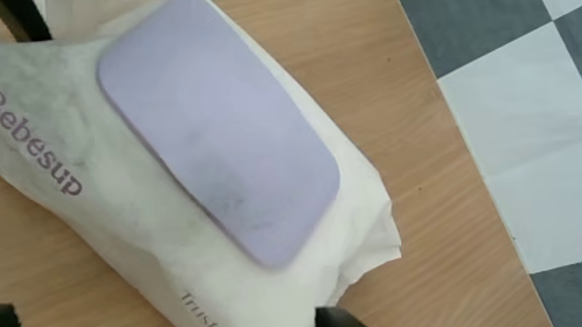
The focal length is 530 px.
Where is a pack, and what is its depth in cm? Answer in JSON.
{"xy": [63, 171], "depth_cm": 20.0}
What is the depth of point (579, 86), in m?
0.33
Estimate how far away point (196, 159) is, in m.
0.20
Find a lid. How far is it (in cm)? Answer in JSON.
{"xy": [219, 130], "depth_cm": 21.1}
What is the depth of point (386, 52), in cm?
37.2
